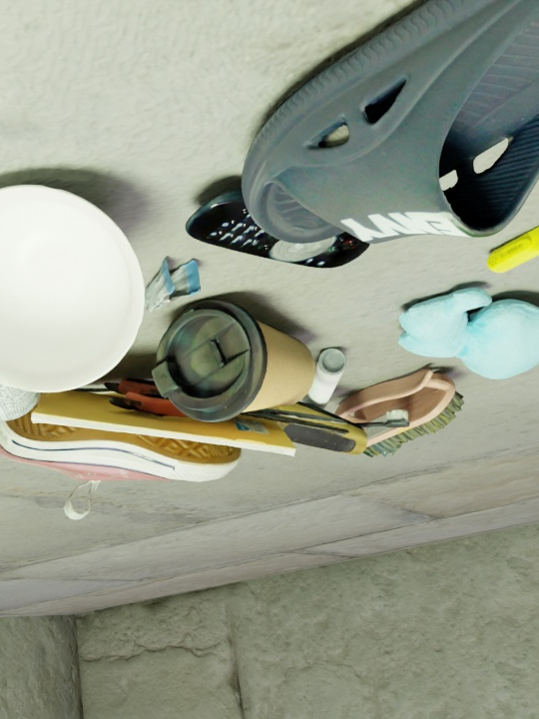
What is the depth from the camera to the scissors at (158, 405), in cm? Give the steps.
Opposite edges: (102, 388), (349, 431)
True size across the line of sight ≈ 21.9 cm
Apparent size = √((349 - 102)² + (431 - 388)²) = 251 px
Focal length ≈ 920 px
Distance = focal length · true size / apparent size = 920 · 21.9 / 251 = 80.3 cm
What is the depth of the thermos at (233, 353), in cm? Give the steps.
Opposite edges: (153, 367), (316, 366)
True size across the line of sight ≈ 13.0 cm
Apparent size = √((316 - 153)² + (367 - 366)²) = 163 px
Distance = focal length · true size / apparent size = 920 · 13.0 / 163 = 73.4 cm
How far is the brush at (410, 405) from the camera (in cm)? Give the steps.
Opposite edges: (343, 418), (444, 369)
True size across the line of sight ≈ 12.1 cm
Apparent size = √((444 - 343)² + (418 - 369)²) = 112 px
Distance = focal length · true size / apparent size = 920 · 12.1 / 112 = 99.4 cm
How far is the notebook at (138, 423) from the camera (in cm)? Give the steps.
Opposite edges: (37, 404), (288, 436)
True size across the line of sight ≈ 21.5 cm
Apparent size = √((288 - 37)² + (436 - 404)²) = 253 px
Distance = focal length · true size / apparent size = 920 · 21.5 / 253 = 78.2 cm
